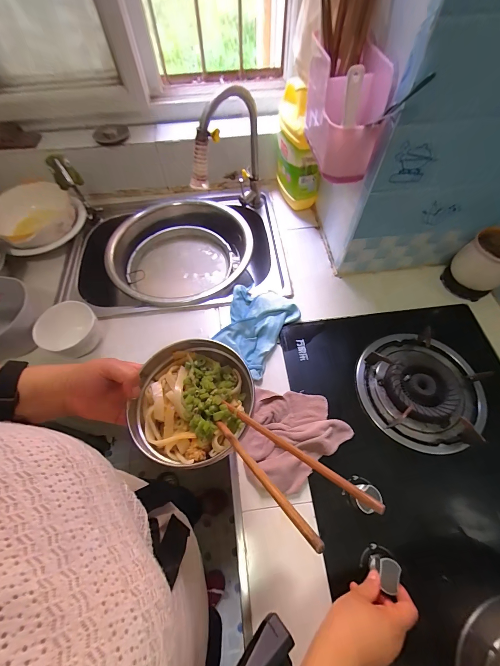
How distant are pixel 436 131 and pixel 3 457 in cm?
58.1

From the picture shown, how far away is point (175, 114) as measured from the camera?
2.324 ft

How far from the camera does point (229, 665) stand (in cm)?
76.2

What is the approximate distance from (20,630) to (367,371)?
0.513m

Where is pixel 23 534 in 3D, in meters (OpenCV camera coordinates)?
(-0.129, 0.115, 0.160)

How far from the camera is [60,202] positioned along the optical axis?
641mm

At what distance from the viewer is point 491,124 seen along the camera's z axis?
376 mm

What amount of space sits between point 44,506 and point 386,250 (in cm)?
63.1

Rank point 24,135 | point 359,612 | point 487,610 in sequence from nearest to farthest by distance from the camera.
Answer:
point 359,612 < point 487,610 < point 24,135

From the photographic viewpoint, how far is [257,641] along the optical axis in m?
0.279

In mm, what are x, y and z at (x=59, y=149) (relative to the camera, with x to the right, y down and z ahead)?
(-432, -417, 638)

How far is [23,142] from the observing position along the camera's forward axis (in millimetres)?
622

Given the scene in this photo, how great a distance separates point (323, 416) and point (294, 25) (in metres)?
0.851

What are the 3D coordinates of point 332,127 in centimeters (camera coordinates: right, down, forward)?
(11.5, -28.6, 39.0)

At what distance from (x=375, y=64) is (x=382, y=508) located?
0.530 meters

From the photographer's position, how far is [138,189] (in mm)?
739

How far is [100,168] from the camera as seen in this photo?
2.249 ft

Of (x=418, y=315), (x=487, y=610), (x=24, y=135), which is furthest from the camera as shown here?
(x=24, y=135)

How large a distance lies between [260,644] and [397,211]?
613mm

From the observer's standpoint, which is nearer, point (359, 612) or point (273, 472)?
point (359, 612)

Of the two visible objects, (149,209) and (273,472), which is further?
(149,209)

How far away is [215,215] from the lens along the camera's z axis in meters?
0.784
